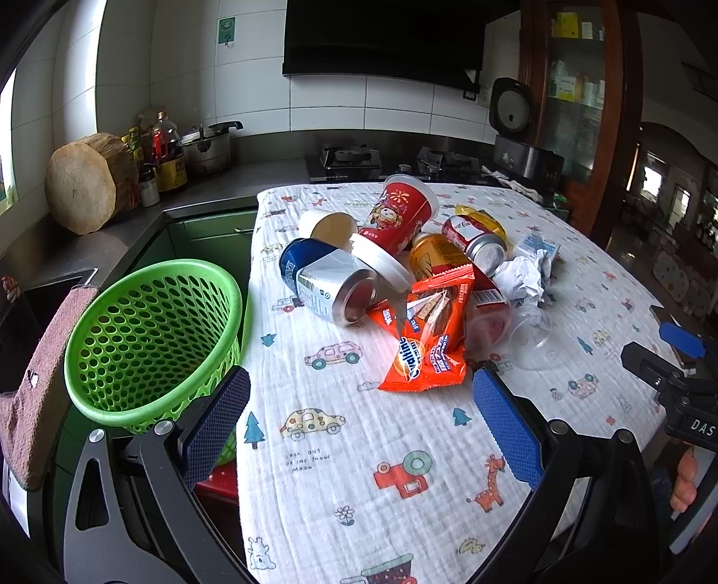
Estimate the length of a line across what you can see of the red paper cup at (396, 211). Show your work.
Real span ≈ 6.7 cm
Opposite edges: (378, 200), (421, 228)
Span in the image = √((421 - 378)² + (228 - 200)²) = 51 px
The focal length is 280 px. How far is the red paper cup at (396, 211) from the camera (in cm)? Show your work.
Distance from the camera = focal length × real span / span in the image = 280 × 6.7 / 51 = 36.8 cm
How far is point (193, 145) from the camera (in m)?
0.759
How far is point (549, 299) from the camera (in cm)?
33.7
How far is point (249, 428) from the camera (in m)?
0.190
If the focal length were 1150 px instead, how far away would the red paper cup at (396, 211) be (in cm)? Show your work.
Distance from the camera = focal length × real span / span in the image = 1150 × 6.7 / 51 = 151.1 cm
